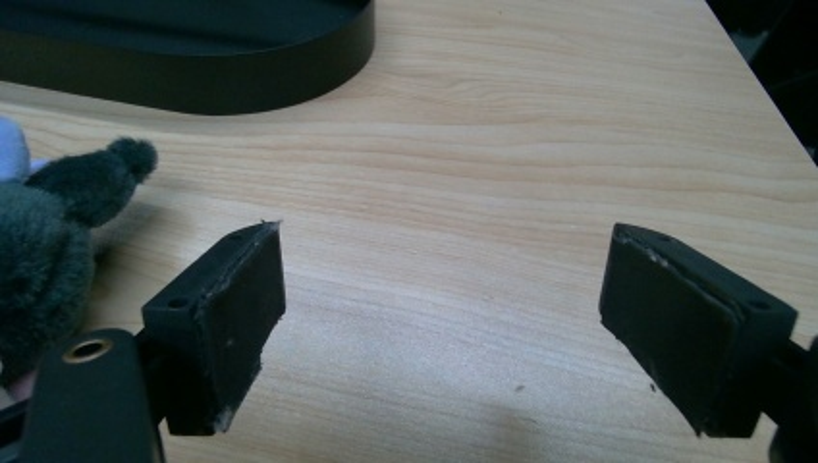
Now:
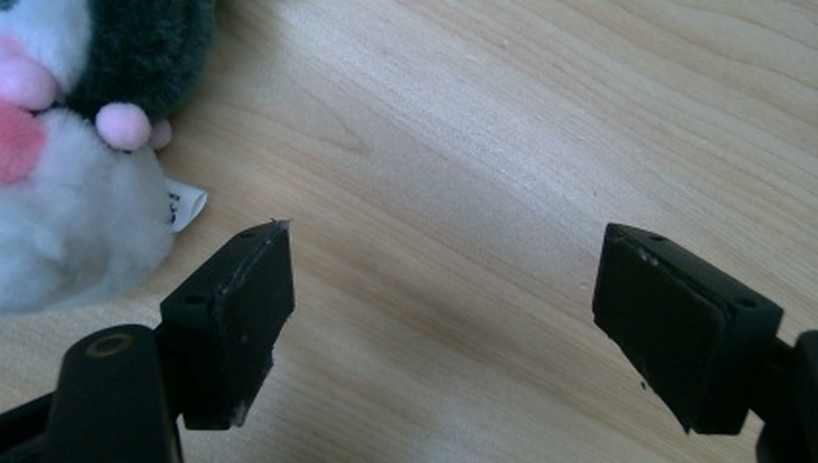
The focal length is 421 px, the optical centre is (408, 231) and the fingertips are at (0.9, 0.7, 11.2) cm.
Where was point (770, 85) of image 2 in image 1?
[601, 174]
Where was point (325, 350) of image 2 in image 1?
out of view
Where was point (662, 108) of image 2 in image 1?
[521, 213]
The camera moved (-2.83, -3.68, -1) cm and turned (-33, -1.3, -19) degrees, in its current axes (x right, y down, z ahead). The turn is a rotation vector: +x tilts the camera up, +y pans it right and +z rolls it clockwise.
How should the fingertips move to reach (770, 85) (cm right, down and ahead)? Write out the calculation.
In image 1: (601, 174)
Lens distortion: small
Corrected for the turn = (601, 174) rotated by (33, 1.3, 19) degrees = (718, -29)
Parallax in y = -29 - 85 = -114 px
Pixels from centre = -29 - 231 = -260 px
Depth = (focal length * move down - pixels from centre * move ahead) / parallax = (421 * (-3.68) - (-260) * (-1)) / (-114) = (-1549.28 - 260) / (-114) = -1809.28 / (-114) = 15.9 cm
Right of the camera = (x - centre x) * depth / focal length = (770 - 408) * 15.9 / 421 = 13.7 cm
Down from the camera = (y - centre y) * depth / focal length = (85 - 231) * 15.9 / 421 = -5.5 cm
Offset = (right, down, depth) - fingertips = (13.7, -5.5, 15.9) - (0.9, 0.7, 11.2) = (12.8, -6.2, 4.7) cm
Between the fingers? no
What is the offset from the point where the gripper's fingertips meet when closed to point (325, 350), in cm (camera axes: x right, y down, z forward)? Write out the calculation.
In image 1: out of view, so can't triangulate
Estimated depth ≈ 12.7 cm
Right of the camera = (x - centre x) * depth / focal length = (325 - 408) * 12.7 / 421 = -2.5 cm
Down from the camera = (y - centre y) * depth / focal length = (350 - 231) * 12.7 / 421 = 3.6 cm
Offset = (right, down, depth) - fingertips = (-2.5, 3.6, 12.7) - (0.9, 0.7, 11.2) = (-3.4, 2.9, 1.5) cm
Between the fingers? no
